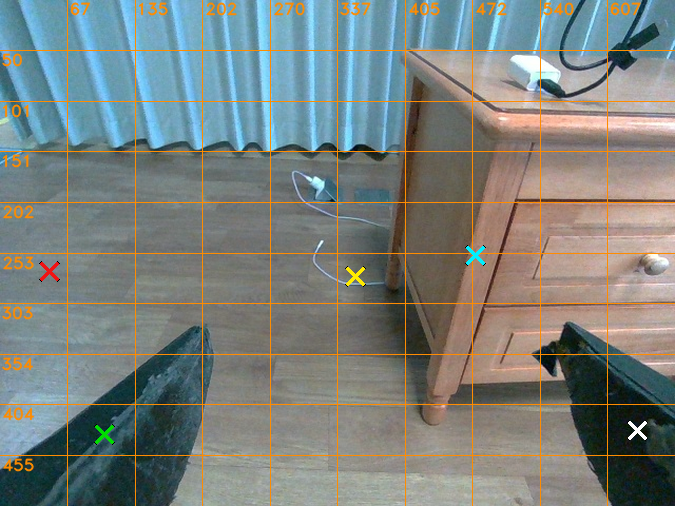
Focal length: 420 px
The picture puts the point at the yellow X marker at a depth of 1.033 m.
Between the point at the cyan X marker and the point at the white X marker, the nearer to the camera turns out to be the point at the white X marker.
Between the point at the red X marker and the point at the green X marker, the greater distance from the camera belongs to the point at the red X marker.
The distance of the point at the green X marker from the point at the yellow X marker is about 0.971 m.
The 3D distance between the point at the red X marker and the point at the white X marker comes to 1.195 m.
